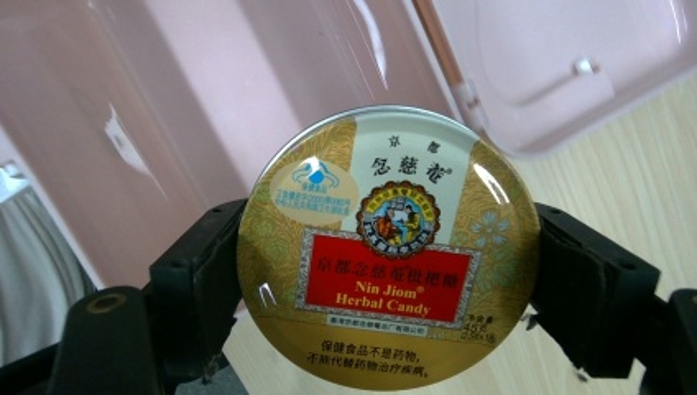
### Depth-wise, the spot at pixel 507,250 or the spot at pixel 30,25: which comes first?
the spot at pixel 507,250

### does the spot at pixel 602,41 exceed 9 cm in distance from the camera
yes

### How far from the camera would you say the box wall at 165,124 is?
24.7 cm

